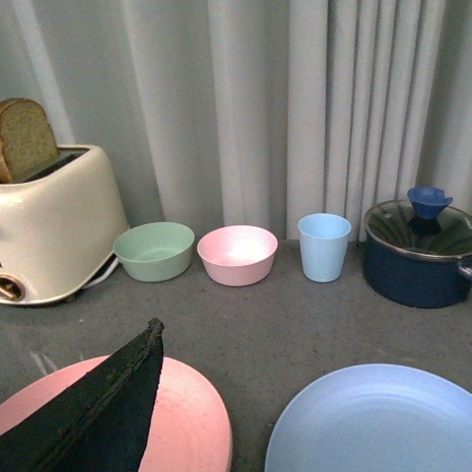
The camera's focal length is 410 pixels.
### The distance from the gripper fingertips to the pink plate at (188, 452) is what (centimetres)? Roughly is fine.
~31 cm

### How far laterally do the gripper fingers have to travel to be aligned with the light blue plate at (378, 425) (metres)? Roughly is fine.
0.07 m to the right

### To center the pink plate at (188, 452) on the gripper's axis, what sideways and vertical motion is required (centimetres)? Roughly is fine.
10 cm to the left, 26 cm down

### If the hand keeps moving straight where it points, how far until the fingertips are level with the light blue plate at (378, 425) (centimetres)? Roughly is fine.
~17 cm

